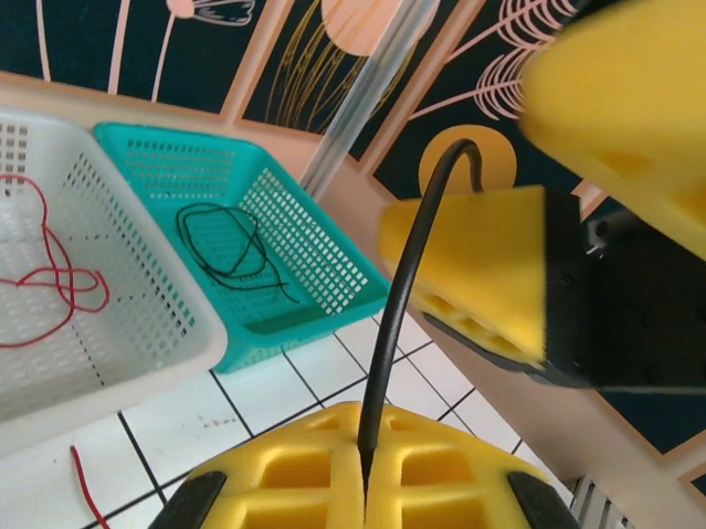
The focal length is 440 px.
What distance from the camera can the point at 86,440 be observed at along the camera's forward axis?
13.68 inches

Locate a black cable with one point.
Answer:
[400,291]

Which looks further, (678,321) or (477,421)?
(477,421)

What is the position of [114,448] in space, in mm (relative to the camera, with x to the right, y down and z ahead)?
(-196, 151, 354)

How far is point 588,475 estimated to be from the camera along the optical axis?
682mm

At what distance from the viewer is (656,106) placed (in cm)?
5.4

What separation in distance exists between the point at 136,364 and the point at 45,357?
0.072m

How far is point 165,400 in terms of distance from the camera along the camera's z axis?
1.336ft

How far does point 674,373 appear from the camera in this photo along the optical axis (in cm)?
11.4

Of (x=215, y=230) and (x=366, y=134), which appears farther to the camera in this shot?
(x=366, y=134)

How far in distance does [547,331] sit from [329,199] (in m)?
0.828

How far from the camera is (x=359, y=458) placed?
0.069m

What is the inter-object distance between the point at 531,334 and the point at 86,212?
471mm

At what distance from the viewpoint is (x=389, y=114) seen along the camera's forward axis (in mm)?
834

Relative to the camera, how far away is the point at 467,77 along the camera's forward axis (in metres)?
0.738

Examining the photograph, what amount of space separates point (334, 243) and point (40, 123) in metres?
0.362

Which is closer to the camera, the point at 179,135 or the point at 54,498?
the point at 54,498

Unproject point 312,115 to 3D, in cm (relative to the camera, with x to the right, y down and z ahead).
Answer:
(-7.6, -27.9, 81.7)
